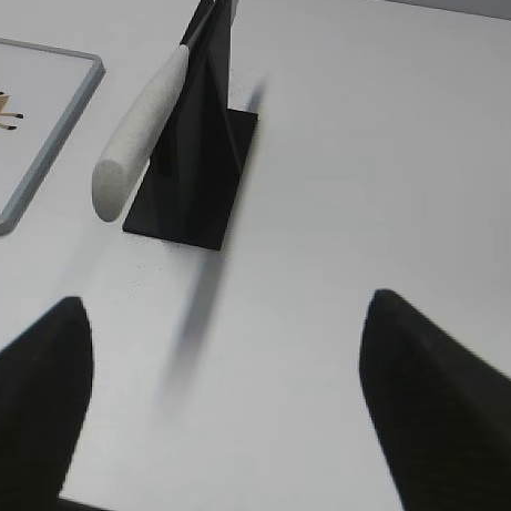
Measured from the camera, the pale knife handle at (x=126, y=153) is 0.268 meters away.
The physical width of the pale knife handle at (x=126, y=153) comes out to 0.020 meters.
